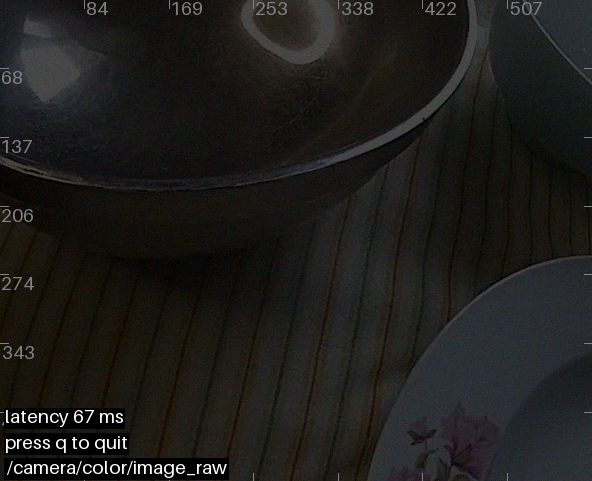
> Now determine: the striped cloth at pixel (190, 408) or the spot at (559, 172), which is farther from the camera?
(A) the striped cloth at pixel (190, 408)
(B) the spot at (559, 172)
(B) the spot at (559, 172)
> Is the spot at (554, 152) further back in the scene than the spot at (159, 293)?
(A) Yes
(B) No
(A) Yes
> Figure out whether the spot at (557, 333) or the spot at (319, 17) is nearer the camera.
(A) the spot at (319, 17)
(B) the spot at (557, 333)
(B) the spot at (557, 333)
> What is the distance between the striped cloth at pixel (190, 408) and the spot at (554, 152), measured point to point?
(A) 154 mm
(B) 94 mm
(A) 154 mm
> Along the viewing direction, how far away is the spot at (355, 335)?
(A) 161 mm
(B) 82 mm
(A) 161 mm
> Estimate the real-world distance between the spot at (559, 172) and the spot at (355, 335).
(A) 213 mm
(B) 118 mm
(B) 118 mm
